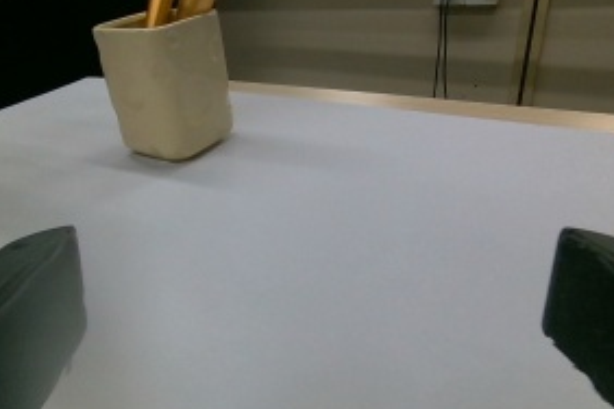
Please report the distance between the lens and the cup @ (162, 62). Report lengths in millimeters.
The camera is 348 mm from the cup @ (162, 62).
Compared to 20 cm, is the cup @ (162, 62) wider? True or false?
false
